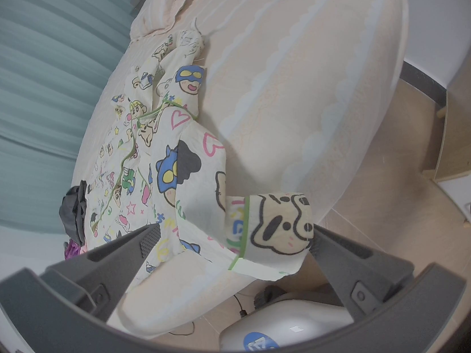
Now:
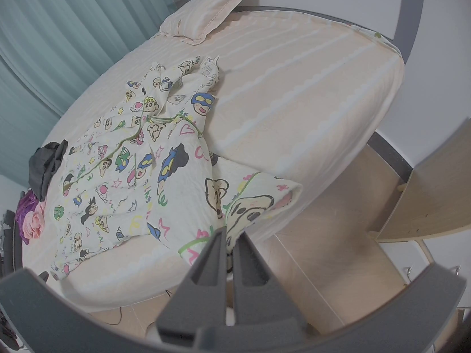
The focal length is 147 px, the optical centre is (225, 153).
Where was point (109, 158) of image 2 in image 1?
[118, 184]
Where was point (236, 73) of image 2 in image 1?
[220, 32]
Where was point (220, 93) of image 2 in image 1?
[208, 60]
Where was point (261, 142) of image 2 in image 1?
[287, 97]
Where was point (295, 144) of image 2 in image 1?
[337, 85]
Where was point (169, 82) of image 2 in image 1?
[149, 76]
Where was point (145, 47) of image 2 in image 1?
[124, 60]
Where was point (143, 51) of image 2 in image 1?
[123, 64]
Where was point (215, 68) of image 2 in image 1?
[195, 33]
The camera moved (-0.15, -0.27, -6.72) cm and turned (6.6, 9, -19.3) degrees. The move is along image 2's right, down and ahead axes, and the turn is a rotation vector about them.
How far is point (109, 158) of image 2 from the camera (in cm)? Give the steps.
In image 1: (118, 184)
Lens distortion: too large to triangulate
Estimated depth: about 27.3 cm
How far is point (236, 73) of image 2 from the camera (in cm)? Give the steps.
In image 1: (220, 32)
Lens distortion: too large to triangulate
Estimated depth: about 29.7 cm
